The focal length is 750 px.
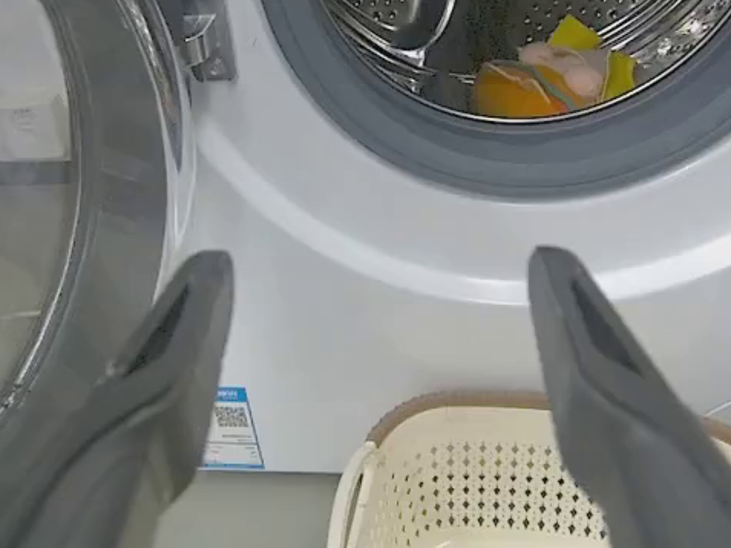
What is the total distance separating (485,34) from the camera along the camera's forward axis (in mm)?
820

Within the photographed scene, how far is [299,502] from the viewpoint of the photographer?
27.60 inches

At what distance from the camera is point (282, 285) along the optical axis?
1.804ft

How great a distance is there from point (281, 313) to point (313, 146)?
13.9 cm

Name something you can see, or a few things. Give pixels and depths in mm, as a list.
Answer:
- white washer [363, 305]: 554 mm
- cream perforated basket [488, 473]: 622 mm

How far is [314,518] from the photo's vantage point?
2.254 ft

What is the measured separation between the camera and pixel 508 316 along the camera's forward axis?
0.547 metres

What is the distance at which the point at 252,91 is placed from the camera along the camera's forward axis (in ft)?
1.554

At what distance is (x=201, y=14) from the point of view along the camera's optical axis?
1.437 ft

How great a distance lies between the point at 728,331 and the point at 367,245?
269 mm

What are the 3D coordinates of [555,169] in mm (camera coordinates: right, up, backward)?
(126, 69, -492)

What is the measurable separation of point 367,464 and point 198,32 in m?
0.318

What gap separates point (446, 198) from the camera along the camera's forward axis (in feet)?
1.676

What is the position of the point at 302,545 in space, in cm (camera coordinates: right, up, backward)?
(-5.4, -23.7, -67.0)

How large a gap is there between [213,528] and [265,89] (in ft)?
1.361
